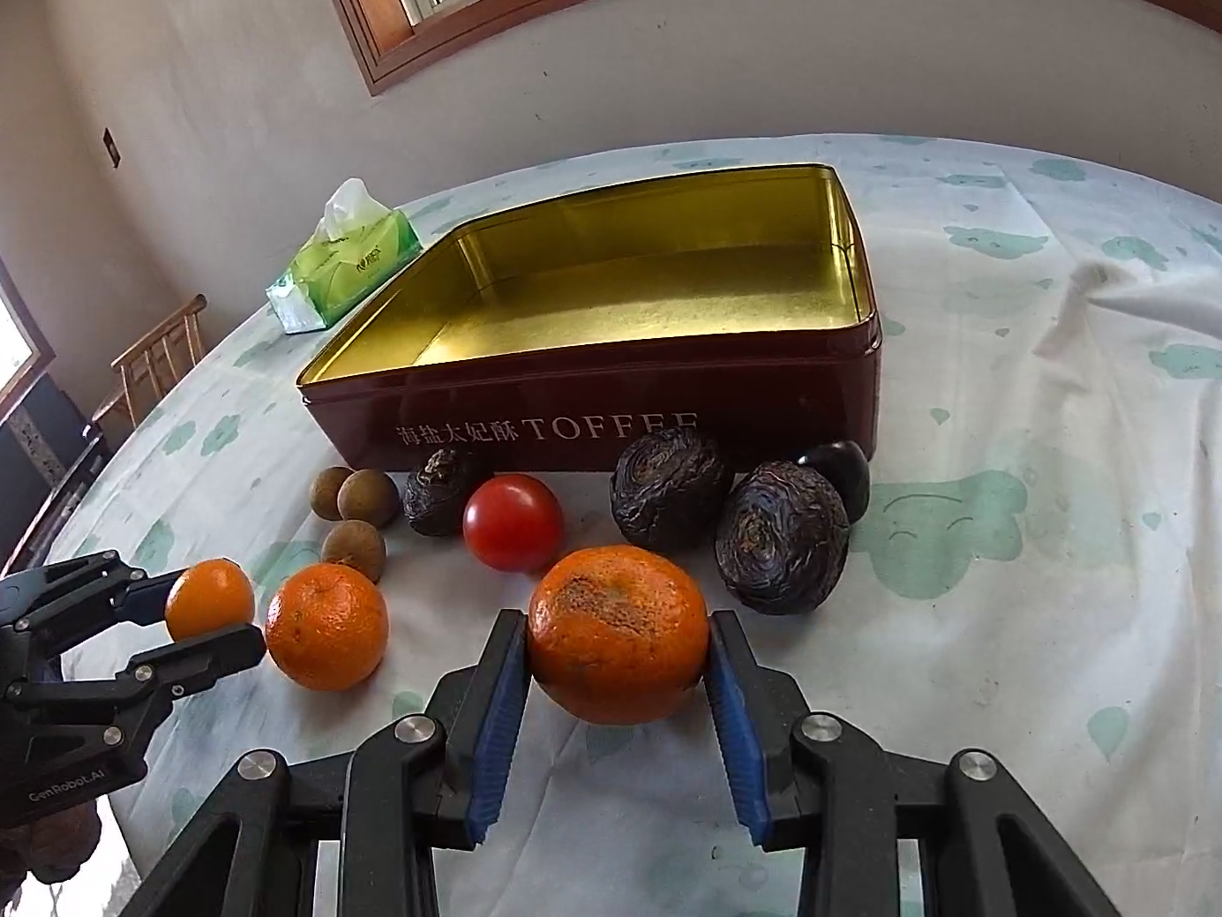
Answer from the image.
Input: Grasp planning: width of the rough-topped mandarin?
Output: 38 mm
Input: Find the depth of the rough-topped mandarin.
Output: 106 mm
